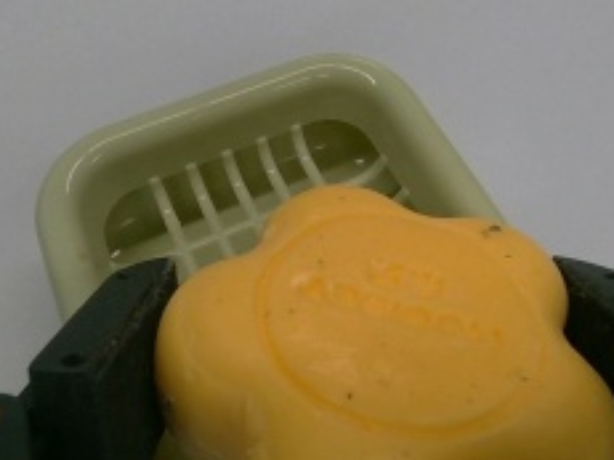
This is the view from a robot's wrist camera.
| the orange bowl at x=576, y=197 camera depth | Can't see any orange bowl |
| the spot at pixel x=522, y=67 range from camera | 17.5 cm |
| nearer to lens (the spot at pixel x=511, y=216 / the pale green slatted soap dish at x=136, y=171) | The pale green slatted soap dish at x=136, y=171 |
